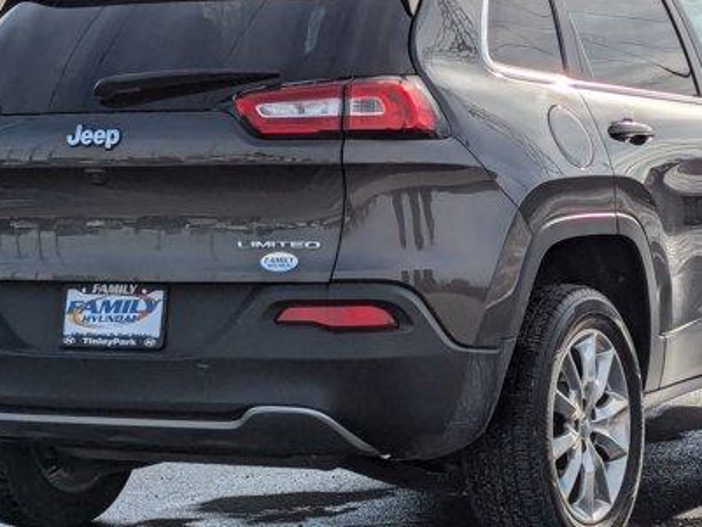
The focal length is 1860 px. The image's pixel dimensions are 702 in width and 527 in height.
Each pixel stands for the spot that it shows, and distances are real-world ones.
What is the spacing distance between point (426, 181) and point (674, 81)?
160cm

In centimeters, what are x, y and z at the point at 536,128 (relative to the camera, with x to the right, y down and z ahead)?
(50, -37, 502)

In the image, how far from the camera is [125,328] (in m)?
4.82

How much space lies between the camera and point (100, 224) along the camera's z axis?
16.0 feet

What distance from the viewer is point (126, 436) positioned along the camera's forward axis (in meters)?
4.88

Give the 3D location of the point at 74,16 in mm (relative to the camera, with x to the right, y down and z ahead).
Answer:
(-776, -693, 5235)

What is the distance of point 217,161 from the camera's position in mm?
4727

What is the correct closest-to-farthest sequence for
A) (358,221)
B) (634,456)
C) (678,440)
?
(358,221) → (634,456) → (678,440)

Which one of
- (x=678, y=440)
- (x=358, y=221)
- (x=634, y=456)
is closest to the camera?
(x=358, y=221)

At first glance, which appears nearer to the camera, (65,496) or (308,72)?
(308,72)

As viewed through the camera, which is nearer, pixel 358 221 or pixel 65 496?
pixel 358 221

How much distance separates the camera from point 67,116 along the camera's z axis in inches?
197

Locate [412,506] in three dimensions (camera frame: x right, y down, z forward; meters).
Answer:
(0.20, 0.80, 6.13)

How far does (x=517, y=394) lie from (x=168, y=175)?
3.58 ft

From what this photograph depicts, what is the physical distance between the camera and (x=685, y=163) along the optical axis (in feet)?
18.9

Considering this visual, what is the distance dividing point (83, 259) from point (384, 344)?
855 millimetres

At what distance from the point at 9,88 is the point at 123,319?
806 mm

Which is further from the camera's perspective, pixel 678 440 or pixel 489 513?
pixel 678 440

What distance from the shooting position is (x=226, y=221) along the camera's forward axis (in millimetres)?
4719

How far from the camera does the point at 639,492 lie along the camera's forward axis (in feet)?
20.6

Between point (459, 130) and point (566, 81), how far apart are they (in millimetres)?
707

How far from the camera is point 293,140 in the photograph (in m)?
4.67

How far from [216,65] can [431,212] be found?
710mm
